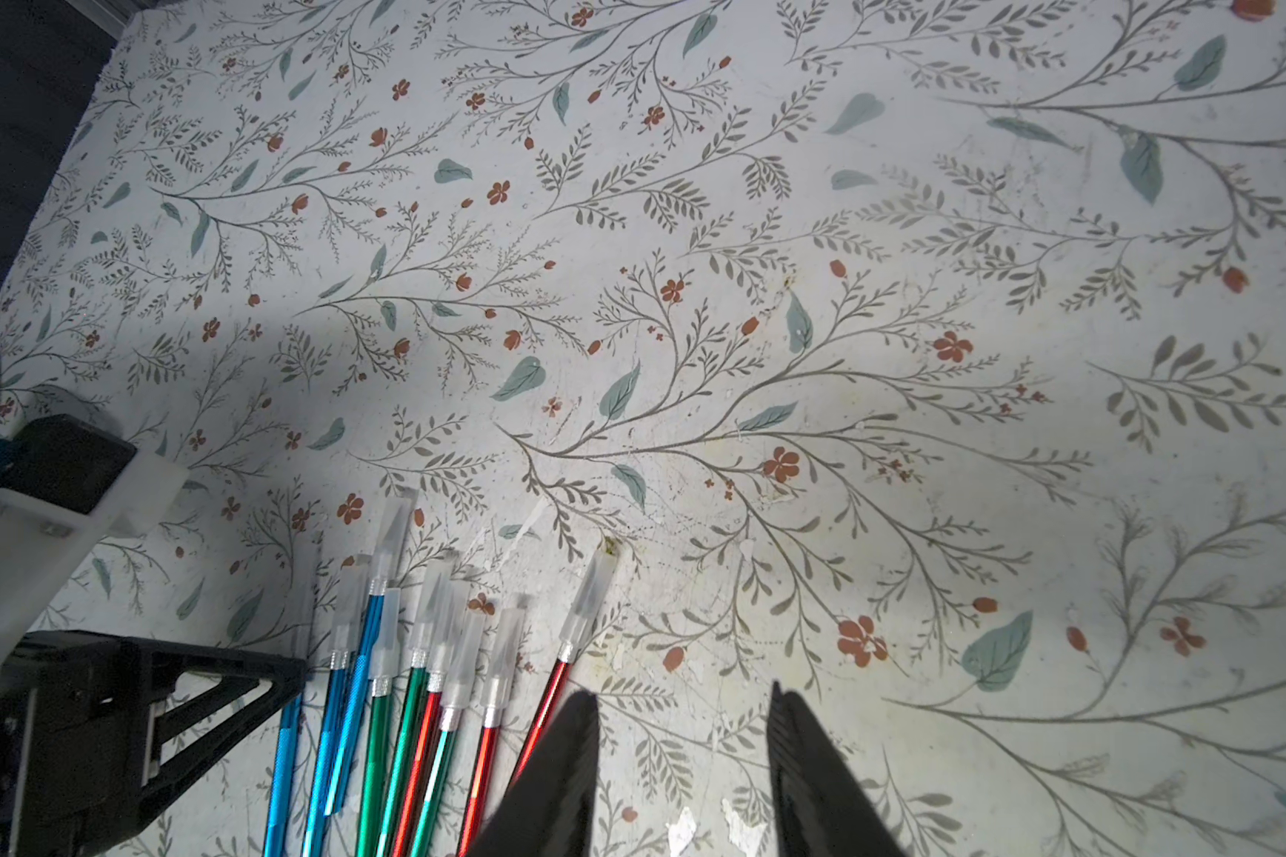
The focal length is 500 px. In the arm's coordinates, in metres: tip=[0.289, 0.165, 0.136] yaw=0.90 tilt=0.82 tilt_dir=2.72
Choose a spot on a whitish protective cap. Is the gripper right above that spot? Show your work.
Whitish protective cap: at (575, 634)
Going straight down, the gripper lands at: (764, 663)
Error right in the image ≈ -0.084 m
Error up in the image ≈ 0.010 m
Image right, in the arm's axes = (cos(yaw), sin(yaw)) = (cos(0.90), sin(0.90)) = (0.622, 0.783)
Image up, in the arm's axes = (-sin(yaw), cos(yaw)) = (-0.783, 0.622)
Move = error right × image right + error up × image up = -0.084 × (0.622, 0.783) + 0.010 × (-0.783, 0.622) = (-0.060, -0.060) m
Target = tip + move = (0.289, 0.165) + (-0.060, -0.060) = (0.229, 0.105) m
Distance to move = √((-0.060)² + (-0.060)²) = 0.085 m
Lined up (within 0.02 m)? 0.085 ≥ 0.02, so no
